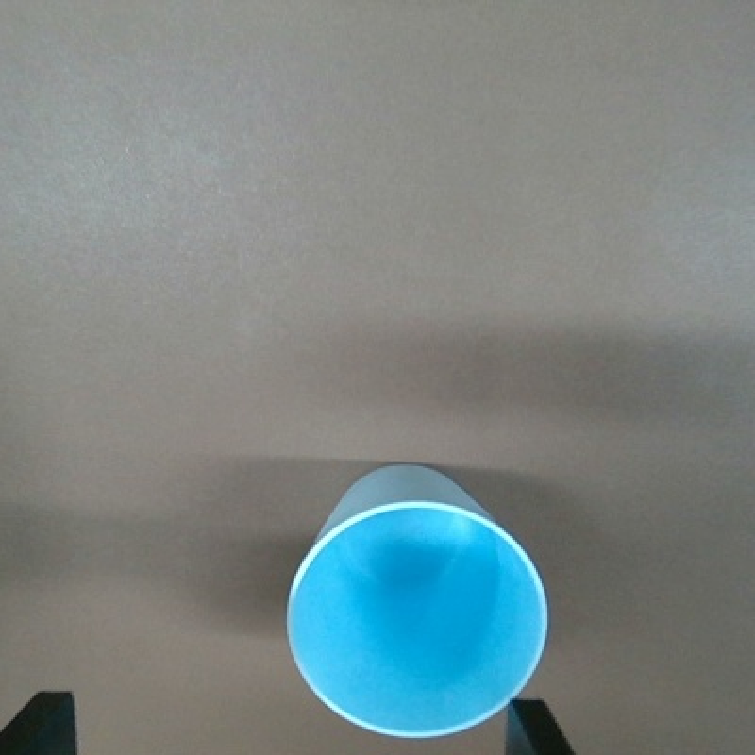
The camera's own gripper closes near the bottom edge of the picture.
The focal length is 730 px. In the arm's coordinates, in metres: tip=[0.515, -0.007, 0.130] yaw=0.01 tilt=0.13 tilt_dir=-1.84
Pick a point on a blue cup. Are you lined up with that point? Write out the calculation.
Blue cup: pixel (418, 599)
Where the gripper would land: (314, 606)
Error right in the picture ≈ 0.038 m
Error up in the picture ≈ -0.022 m
Picture right, in the arm's axes = (cos(yaw), sin(yaw)) = (cos(0.01), sin(0.01)) = (1.000, 0.010)
Picture up, in the arm's axes = (-sin(yaw), cos(yaw)) = (-0.010, 1.000)
Move = error right × picture right + error up × picture up = 0.038 × (1.000, 0.010) + (-0.022) × (-0.010, 1.000) = (0.038, -0.022) m
New position = tip + move = (0.515, -0.007) + (0.038, -0.022) = (0.553, -0.029) m
Distance to move = √(0.038² + (-0.022)²) = 0.044 m
Lined up (within 0.02 m)? 0.044 ≥ 0.02, so no
